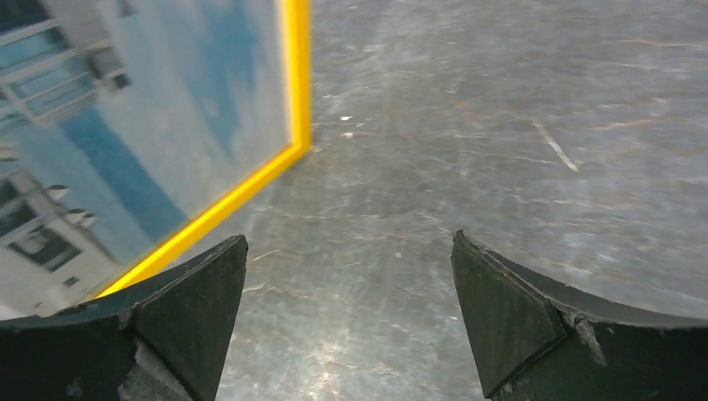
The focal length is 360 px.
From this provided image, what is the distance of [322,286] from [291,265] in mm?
45

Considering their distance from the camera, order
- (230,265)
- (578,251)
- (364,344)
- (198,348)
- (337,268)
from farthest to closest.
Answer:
1. (337,268)
2. (364,344)
3. (578,251)
4. (230,265)
5. (198,348)

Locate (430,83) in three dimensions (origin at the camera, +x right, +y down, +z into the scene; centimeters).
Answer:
(9.1, -13.8, 42.0)

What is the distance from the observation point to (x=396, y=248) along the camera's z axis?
1.213ft

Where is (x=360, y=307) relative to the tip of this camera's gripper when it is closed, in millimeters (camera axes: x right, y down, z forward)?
(10, 89, 213)

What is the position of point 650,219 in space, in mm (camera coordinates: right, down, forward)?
(256, 15, 306)

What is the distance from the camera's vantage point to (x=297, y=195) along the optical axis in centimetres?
43.0

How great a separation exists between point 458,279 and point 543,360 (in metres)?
0.06

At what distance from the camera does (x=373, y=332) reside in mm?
351

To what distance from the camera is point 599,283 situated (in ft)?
0.99

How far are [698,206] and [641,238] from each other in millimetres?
51

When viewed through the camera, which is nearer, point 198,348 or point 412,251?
point 198,348

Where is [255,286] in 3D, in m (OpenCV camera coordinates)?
(-0.111, 0.096, 0.411)

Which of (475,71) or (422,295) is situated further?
(475,71)

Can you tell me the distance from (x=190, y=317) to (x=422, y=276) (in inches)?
11.11

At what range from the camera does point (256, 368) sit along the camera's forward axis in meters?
0.38

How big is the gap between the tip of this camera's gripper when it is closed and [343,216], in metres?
0.25

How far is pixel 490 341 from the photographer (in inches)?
4.23

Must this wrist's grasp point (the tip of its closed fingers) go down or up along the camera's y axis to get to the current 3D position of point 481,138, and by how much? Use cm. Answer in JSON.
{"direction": "up", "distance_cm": 8.4}

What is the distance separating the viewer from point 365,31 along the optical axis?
0.48 meters

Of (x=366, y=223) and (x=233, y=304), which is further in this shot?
(x=366, y=223)

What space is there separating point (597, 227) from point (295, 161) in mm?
322

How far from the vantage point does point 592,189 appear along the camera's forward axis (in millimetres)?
328

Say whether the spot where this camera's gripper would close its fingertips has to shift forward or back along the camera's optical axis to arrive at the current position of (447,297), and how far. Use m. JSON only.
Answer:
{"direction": "forward", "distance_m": 0.189}

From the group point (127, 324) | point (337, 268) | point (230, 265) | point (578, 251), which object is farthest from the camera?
point (337, 268)

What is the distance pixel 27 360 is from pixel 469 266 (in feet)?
0.37

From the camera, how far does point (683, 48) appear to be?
1.122 feet
